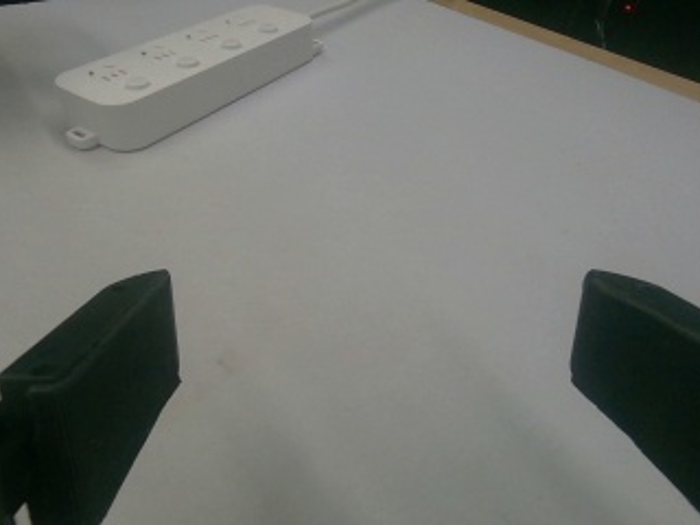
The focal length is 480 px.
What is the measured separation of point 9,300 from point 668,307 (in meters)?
0.23

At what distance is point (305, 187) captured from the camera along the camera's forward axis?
269 millimetres

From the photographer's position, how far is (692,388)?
0.246 feet

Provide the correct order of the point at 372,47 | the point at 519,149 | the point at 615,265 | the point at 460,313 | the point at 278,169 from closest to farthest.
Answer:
the point at 460,313, the point at 615,265, the point at 278,169, the point at 519,149, the point at 372,47

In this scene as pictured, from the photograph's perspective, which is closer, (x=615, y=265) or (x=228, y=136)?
(x=615, y=265)

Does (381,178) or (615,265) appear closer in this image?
(615,265)

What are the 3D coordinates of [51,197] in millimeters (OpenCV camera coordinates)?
(-160, -35, 245)

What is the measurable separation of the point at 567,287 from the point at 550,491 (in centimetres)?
10.0

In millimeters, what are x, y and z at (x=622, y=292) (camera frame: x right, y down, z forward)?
(48, 5, 88)

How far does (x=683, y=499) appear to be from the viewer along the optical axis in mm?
161

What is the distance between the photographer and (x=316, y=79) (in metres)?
0.37

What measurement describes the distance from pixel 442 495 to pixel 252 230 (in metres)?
0.15

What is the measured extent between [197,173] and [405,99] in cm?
17.2

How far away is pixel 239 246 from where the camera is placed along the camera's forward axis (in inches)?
9.06

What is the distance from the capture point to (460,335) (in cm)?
20.2

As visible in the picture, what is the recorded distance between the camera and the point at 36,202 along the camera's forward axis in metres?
0.24

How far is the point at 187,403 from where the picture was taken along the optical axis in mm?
169

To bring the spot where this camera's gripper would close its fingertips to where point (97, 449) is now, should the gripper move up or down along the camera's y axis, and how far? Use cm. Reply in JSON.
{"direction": "down", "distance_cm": 1.9}

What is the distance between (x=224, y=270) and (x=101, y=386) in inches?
6.16

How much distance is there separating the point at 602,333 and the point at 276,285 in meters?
0.15

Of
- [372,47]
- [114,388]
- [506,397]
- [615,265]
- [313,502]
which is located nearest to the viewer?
[114,388]

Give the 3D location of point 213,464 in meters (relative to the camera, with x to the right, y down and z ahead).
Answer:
(-0.045, 0.067, 0.154)

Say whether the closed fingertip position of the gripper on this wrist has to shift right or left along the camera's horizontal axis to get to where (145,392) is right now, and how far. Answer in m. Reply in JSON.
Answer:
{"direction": "left", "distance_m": 0.036}

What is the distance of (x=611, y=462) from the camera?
0.17m

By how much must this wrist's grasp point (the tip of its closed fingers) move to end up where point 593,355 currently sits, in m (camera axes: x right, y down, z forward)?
(0.044, 0.011, -0.020)

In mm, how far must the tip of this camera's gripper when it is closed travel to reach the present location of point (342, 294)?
101

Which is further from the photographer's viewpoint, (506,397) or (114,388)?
(506,397)
